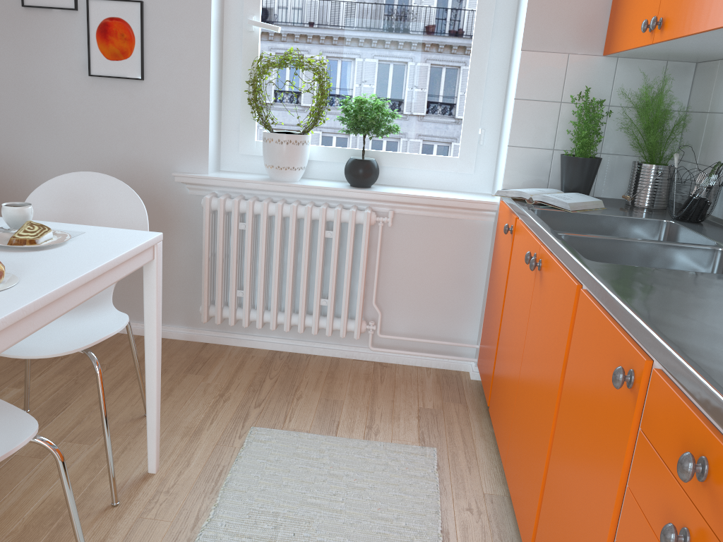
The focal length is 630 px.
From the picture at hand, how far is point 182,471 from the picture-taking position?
78.3 inches

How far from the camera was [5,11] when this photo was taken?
2.72m

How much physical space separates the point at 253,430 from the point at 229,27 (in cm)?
177

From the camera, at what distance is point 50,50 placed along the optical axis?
2745 millimetres

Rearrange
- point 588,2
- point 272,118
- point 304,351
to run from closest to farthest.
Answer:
point 588,2, point 272,118, point 304,351

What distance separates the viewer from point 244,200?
9.04ft

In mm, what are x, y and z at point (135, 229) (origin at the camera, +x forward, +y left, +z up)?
(2153, 712, 121)

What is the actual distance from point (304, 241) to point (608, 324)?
1.67 m

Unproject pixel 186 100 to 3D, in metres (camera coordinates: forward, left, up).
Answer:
(2.74, 0.68, 0.72)

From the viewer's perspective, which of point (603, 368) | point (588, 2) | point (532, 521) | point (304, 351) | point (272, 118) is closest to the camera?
point (603, 368)

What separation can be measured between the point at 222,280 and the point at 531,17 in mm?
1690

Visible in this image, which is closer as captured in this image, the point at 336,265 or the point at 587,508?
the point at 587,508

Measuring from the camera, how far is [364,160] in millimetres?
2710

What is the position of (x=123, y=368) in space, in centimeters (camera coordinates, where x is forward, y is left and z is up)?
(266, 93, -45)

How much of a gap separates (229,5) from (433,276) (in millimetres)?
1519

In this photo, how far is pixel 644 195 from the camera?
2.34m

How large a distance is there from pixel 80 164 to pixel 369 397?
1676 millimetres

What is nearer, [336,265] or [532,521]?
[532,521]

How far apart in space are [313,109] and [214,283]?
0.92 metres

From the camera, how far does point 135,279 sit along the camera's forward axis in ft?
9.77

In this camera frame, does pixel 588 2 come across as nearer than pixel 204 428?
No

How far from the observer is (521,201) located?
2285mm

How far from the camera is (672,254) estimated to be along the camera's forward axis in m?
1.76
